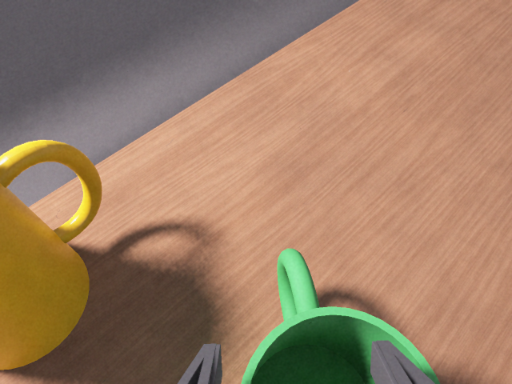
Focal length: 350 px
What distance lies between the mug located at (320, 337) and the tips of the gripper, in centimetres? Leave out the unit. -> 7.0
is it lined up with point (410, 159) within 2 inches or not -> no
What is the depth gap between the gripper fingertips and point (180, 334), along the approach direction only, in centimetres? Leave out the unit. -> 8.1
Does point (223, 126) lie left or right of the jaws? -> left
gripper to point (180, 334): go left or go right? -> left
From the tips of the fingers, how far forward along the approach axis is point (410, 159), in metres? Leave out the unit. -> 0.174
